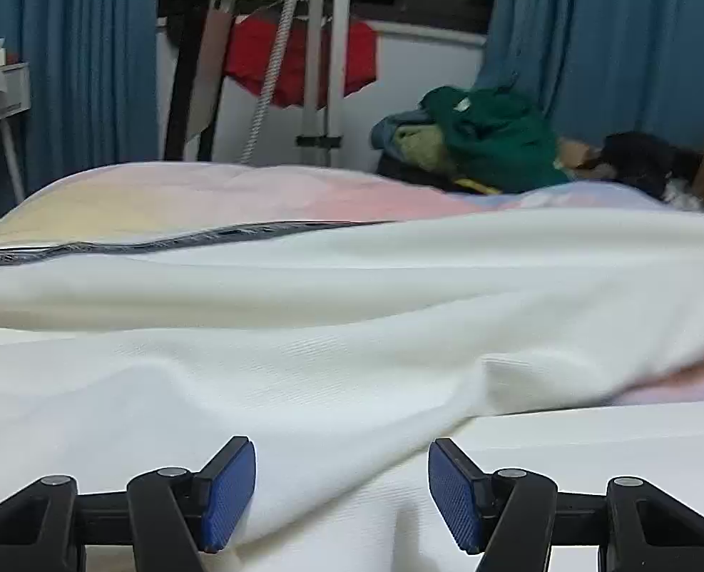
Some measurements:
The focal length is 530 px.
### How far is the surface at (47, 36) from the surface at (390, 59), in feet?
4.2 feet

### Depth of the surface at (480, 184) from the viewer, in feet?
4.5 feet

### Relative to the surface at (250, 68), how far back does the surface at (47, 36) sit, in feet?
0.8 feet

